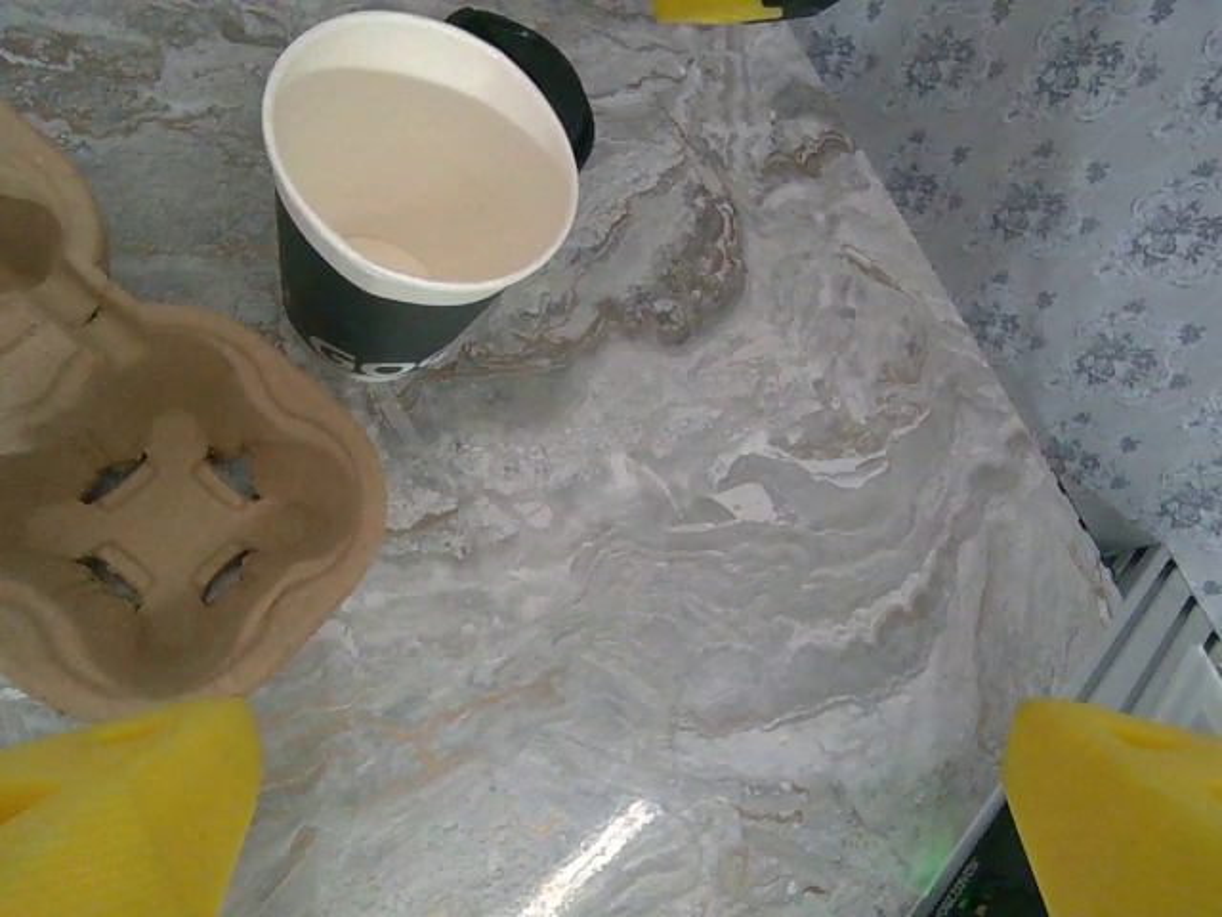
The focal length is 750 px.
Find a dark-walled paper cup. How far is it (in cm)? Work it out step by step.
Position in the image: (375, 319)
Edges: (278, 207), (577, 172)
Size in pixels = sqrt((577 - 278)**2 + (207 - 172)**2) = 301 px
Actual size ~ 8.7 cm
Depth = focal length * actual size / size in pixels = 750 * 8.7 / 301 = 21.7 cm
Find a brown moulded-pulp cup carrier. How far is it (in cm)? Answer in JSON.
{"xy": [193, 501], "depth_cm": 24.2}
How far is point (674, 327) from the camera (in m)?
0.373
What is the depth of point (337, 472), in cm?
22.9
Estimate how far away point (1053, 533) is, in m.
0.470
